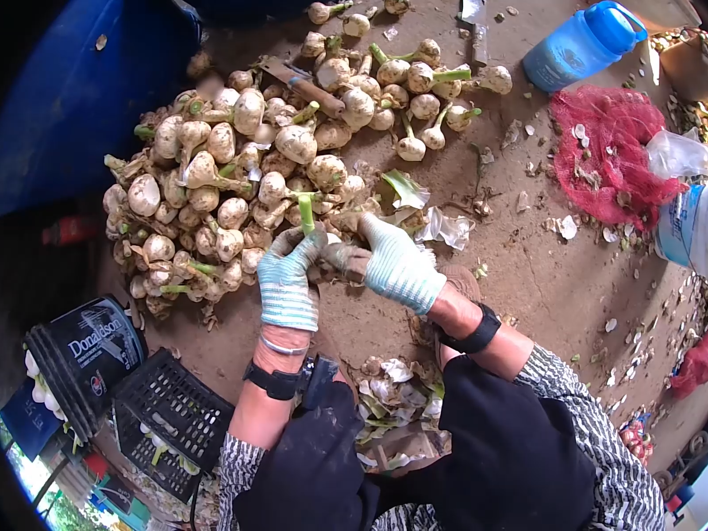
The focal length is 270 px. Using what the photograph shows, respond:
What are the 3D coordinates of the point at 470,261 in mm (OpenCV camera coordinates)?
(213, -8, 466)

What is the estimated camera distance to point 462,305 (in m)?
0.252

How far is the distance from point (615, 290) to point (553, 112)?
46.0 cm

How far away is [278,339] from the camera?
26.1 cm

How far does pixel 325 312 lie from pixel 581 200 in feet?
1.880

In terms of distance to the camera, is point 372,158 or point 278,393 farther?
point 372,158

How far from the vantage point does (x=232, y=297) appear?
0.525m

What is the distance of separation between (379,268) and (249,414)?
21.3 centimetres

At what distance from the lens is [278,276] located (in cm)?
26.5

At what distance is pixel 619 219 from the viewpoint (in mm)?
390

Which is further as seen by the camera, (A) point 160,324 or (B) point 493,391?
(A) point 160,324

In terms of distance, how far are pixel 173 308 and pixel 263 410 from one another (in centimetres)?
44.4

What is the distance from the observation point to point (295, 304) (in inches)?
10.33

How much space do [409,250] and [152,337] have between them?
2.298 ft

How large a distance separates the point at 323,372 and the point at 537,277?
454mm

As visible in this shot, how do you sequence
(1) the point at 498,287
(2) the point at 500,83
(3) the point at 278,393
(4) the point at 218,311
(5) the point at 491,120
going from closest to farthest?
1. (3) the point at 278,393
2. (2) the point at 500,83
3. (5) the point at 491,120
4. (1) the point at 498,287
5. (4) the point at 218,311

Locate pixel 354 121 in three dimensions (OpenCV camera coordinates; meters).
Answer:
(-0.003, -0.202, 0.344)

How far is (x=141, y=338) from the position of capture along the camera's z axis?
0.556 m

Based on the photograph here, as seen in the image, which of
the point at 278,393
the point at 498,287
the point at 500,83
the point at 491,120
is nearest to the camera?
the point at 278,393

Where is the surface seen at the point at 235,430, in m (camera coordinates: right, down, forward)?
(-0.141, 0.185, 0.248)

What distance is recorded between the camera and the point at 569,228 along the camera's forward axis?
0.422m

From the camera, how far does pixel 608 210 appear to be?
1.260 ft

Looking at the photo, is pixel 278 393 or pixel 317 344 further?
pixel 317 344
